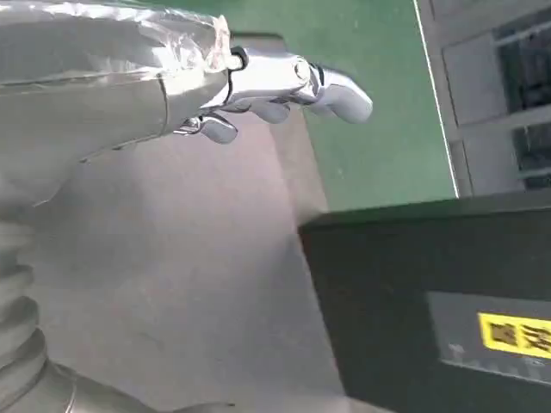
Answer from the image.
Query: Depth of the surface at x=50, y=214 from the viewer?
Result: Around 0.172 m
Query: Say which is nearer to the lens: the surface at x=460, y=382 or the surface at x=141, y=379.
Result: The surface at x=141, y=379
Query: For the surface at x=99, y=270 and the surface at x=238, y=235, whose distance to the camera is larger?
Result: The surface at x=238, y=235
